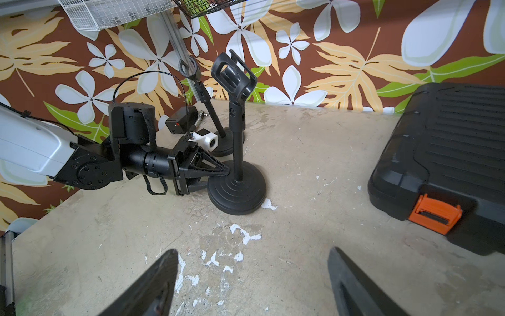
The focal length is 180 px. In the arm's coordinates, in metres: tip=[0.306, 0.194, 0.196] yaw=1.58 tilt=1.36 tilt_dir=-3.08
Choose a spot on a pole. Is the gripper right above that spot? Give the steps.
Pole: at (237, 136)
Going straight down, the gripper lands: below the picture
Error right in the picture ≈ -0.034 m
Error up in the picture ≈ 0.185 m
Picture right, in the arm's axes = (cos(yaw), sin(yaw)) = (cos(1.58), sin(1.58)) = (-0.009, 1.000)
Picture up, in the arm's axes = (-sin(yaw), cos(yaw)) = (-1.000, -0.009)
Move = error right × picture right + error up × picture up = -0.034 × (-0.009, 1.000) + 0.185 × (-1.000, -0.009) = (-0.185, -0.036) m
Target = tip + move = (0.306, 0.194) + (-0.185, -0.036) = (0.121, 0.158) m
Length of the move = √((-0.185)² + (-0.036)²) = 0.188 m
Lined up (within 0.02 m)? 0.188 ≥ 0.02, so no
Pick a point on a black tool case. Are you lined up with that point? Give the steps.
Black tool case: at (451, 153)
Going straight down, the gripper lands: below the picture
Error right in the picture ≈ 0.237 m
Error up in the picture ≈ 0.140 m
Picture right, in the arm's axes = (cos(yaw), sin(yaw)) = (cos(1.58), sin(1.58)) = (-0.009, 1.000)
Picture up, in the arm's axes = (-sin(yaw), cos(yaw)) = (-1.000, -0.009)
Move = error right × picture right + error up × picture up = 0.237 × (-0.009, 1.000) + 0.140 × (-1.000, -0.009) = (-0.142, 0.236) m
Target = tip + move = (0.306, 0.194) + (-0.142, 0.236) = (0.164, 0.430) m
Length of the move = √((-0.142)² + 0.236²) = 0.275 m
Lined up (within 0.02 m)? 0.275 ≥ 0.02, so no
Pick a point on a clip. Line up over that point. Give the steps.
Clip: at (233, 74)
Going straight down, the gripper lands: below the picture
Error right in the picture ≈ -0.014 m
Error up in the picture ≈ 0.187 m
Picture right, in the arm's axes = (cos(yaw), sin(yaw)) = (cos(1.58), sin(1.58)) = (-0.009, 1.000)
Picture up, in the arm's axes = (-sin(yaw), cos(yaw)) = (-1.000, -0.009)
Move = error right × picture right + error up × picture up = -0.014 × (-0.009, 1.000) + 0.187 × (-1.000, -0.009) = (-0.187, -0.016) m
Target = tip + move = (0.306, 0.194) + (-0.187, -0.016) = (0.119, 0.178) m
Length of the move = √((-0.187)² + (-0.016)²) = 0.188 m
Lined up already (within 0.02 m)? 0.188 ≥ 0.02, so no
